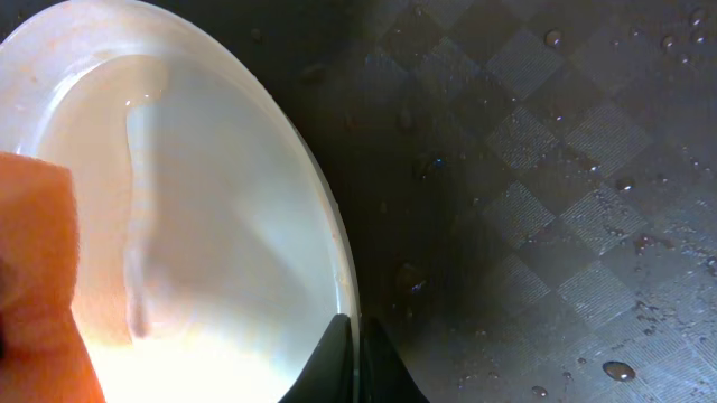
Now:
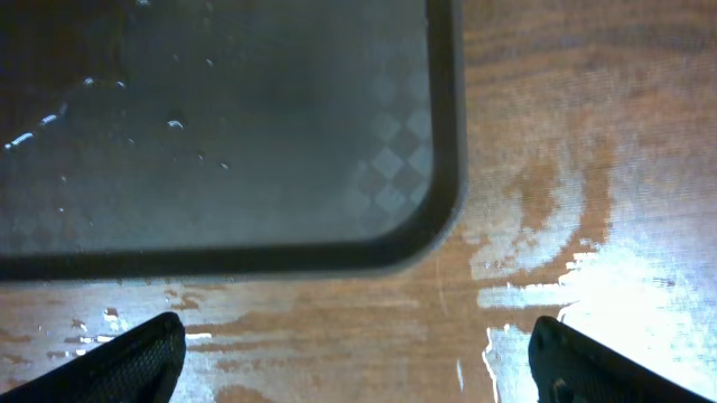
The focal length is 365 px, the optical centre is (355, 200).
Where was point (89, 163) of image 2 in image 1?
out of view
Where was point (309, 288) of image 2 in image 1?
out of view
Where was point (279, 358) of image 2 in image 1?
out of view
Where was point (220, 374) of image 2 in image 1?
out of view
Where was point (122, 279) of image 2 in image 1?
out of view
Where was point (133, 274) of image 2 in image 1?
out of view
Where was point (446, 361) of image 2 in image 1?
out of view
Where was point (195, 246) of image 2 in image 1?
out of view
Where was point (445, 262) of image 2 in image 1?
out of view
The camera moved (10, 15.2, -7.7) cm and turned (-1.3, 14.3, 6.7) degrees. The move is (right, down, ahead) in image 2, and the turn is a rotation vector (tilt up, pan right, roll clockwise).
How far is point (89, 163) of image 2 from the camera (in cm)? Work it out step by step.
In image 1: out of view, so can't triangulate
Depth by eye ≈ 20.1 cm
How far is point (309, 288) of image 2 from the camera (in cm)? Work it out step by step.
In image 1: out of view, so can't triangulate
Depth by eye ≈ 19.5 cm
